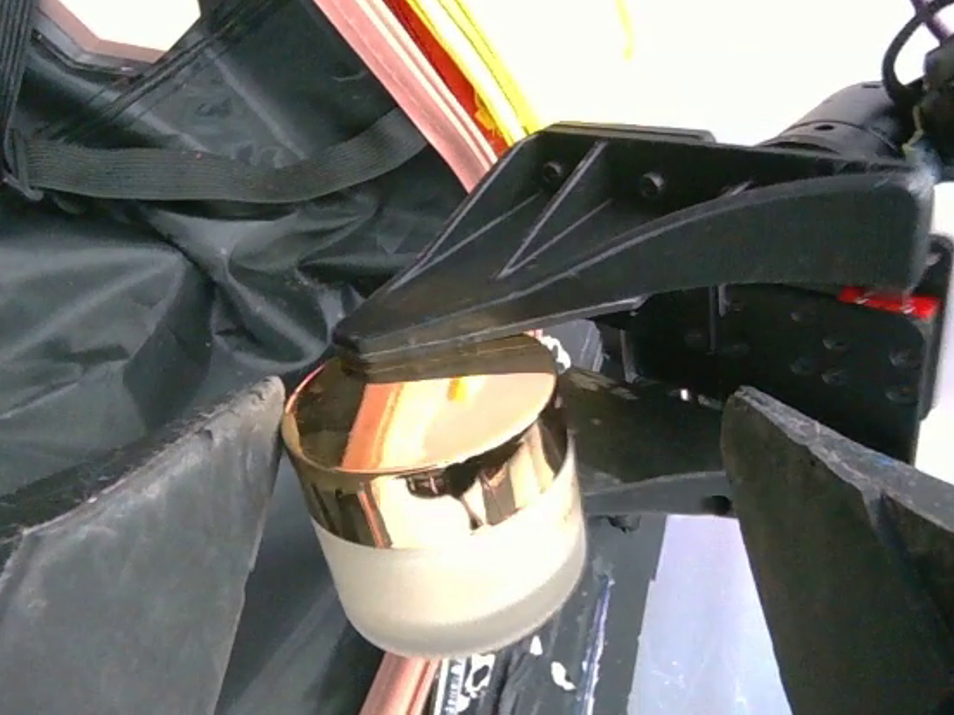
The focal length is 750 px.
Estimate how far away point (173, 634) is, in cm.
10.2
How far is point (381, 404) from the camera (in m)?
0.15
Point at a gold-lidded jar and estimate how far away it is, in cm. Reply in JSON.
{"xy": [431, 455], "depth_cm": 13.1}
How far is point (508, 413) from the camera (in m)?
0.14
